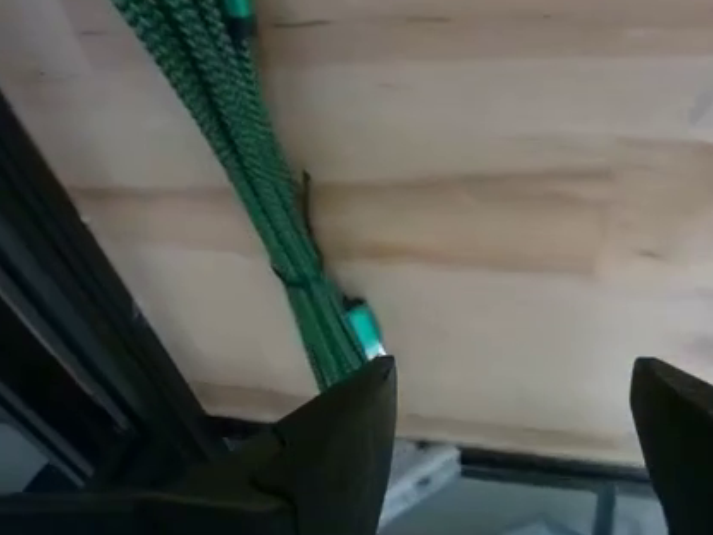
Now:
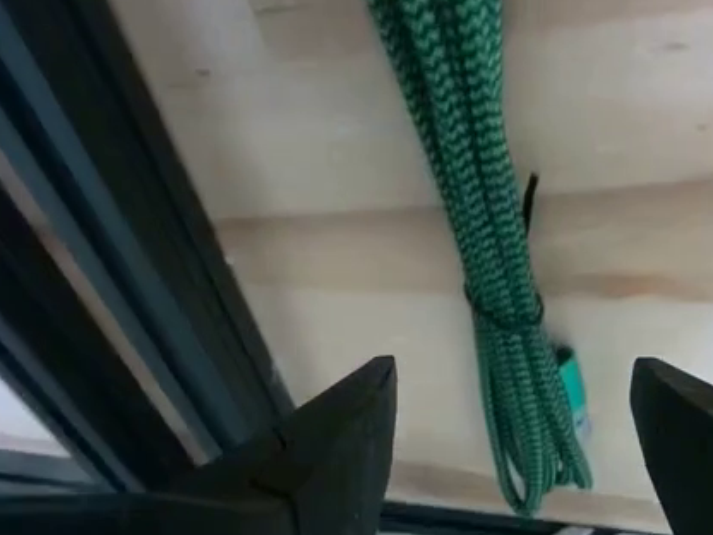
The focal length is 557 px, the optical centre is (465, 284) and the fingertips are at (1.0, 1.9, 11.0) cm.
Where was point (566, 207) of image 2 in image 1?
[336, 193]
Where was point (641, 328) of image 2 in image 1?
[410, 284]
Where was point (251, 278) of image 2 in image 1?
[105, 234]
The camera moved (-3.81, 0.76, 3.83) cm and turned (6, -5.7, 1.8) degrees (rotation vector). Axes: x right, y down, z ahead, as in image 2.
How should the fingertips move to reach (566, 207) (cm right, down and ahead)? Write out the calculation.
In image 1: (336, 193)
Lens distortion: small
Without the rotation = (336, 193) rotated by (-6, 5.7, -1.8) degrees = (393, 256)
Parallax in x = 393 − 566 = -173 px
Pixels from centre = 393 − 465 = -72 px
Depth = (focal length × move right − pixels from centre × move ahead) ÷ parallax = (557 × (-3.81) − (-72) × 3.83) ÷ (-173) = (-2122.17 − (-275.76)) ÷ (-173) = -1846.41 ÷ (-173) = 10.7 cm
Right of the camera = (x − centre x) × depth ÷ focal length = (566 − 465) × 10.7 ÷ 557 = 1.9 cm
Down from the camera = (y − centre y) × depth ÷ focal length = (207 − 284) × 10.7 ÷ 557 = -1.5 cm
From the fingertips = (right, down, depth) − fingertips = (1.9, -1.5, 10.7) − (1.0, 1.9, 11.0) = (0.9, -3.4, -0.3) cm
Between the fingers? no
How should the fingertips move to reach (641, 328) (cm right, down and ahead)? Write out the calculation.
In image 1: (410, 284)
Lens distortion: small
Without the rotation = (410, 284) rotated by (-6, 5.7, -1.8) degrees = (466, 343)
Parallax in x = 466 − 641 = -175 px
Pixels from centre = 466 − 465 = 1 px
Depth = (focal length × move right − pixels from centre × move ahead) ÷ parallax = (557 × (-3.81) − 1 × 3.83) ÷ (-175) = (-2122.17 − 3.83) ÷ (-175) = -2126 ÷ (-175) = 12.1 cm
Right of the camera = (x − centre x) × depth ÷ focal length = (641 − 465) × 12.1 ÷ 557 = 3.8 cm
Down from the camera = (y − centre y) × depth ÷ focal length = (328 − 284) × 12.1 ÷ 557 = 1.0 cm
From the fingertips = (right, down, depth) − fingertips = (3.8, 1.0, 12.1) − (1.0, 1.9, 11.0) = (2.8, -0.9, 1.1) cm
Between the fingers? maybe
